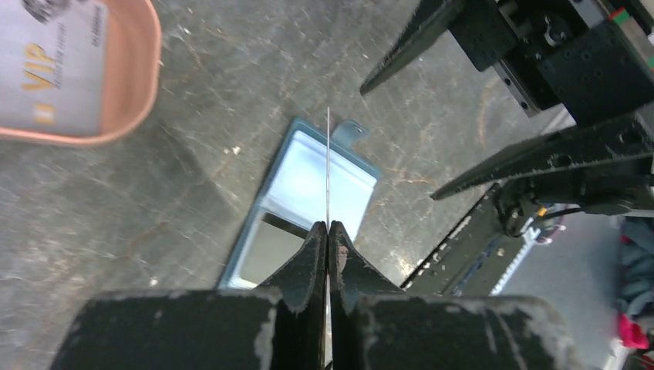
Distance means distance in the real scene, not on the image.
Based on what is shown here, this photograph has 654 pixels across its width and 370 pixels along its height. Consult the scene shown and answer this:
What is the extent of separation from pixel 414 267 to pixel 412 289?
24 mm

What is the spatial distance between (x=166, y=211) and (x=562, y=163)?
0.813 ft

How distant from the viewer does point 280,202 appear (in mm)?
268

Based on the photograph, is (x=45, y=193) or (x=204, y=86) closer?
(x=45, y=193)

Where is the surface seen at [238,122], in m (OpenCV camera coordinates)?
(-0.073, -0.049, 0.260)

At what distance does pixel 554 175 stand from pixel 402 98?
0.259 m

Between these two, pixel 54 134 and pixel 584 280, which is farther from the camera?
pixel 584 280

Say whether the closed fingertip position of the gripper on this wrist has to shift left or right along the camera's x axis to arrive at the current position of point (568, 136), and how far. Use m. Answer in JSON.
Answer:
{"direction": "right", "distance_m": 0.123}

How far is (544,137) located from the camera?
183 millimetres

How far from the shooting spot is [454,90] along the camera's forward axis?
1.327ft

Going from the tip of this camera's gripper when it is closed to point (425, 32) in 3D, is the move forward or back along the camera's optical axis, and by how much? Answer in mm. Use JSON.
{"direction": "forward", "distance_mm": 48}

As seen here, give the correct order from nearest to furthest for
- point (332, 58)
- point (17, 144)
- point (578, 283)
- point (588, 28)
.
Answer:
point (588, 28), point (17, 144), point (332, 58), point (578, 283)

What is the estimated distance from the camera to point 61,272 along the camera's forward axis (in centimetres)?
20.1

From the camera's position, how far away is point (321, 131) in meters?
0.294

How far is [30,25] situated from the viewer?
0.189 metres

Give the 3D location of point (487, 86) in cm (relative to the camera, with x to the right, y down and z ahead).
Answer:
(20.6, -13.3, 44.3)

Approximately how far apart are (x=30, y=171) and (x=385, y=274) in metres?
0.295

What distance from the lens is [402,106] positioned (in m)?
0.358

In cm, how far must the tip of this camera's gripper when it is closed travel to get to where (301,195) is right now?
13.2

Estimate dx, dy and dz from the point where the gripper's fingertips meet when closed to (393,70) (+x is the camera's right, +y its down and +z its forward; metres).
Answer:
(0.043, -0.096, 0.075)

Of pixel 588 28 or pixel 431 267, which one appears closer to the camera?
pixel 588 28

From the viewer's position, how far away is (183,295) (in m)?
0.034

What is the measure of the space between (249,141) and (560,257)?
556mm

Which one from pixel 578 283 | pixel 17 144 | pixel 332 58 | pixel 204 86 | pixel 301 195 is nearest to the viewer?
pixel 17 144

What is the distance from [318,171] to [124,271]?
0.158 meters

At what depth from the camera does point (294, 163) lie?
0.274m

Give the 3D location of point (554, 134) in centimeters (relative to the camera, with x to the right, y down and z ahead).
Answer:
(12.0, -2.8, 17.9)
